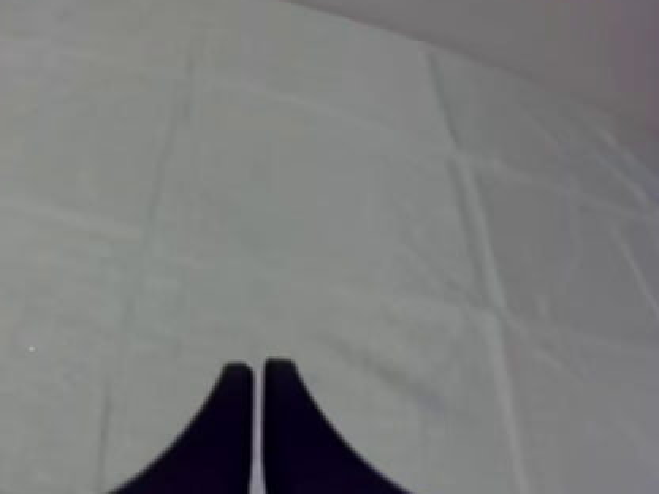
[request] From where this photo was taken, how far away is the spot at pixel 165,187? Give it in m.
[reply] 0.368 meters
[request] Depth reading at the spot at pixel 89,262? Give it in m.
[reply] 0.312 meters
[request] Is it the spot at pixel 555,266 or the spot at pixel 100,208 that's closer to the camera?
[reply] the spot at pixel 100,208
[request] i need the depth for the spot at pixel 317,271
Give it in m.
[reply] 0.357 meters
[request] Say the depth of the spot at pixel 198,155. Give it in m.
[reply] 0.396 meters
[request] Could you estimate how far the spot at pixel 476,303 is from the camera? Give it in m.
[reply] 0.382 meters
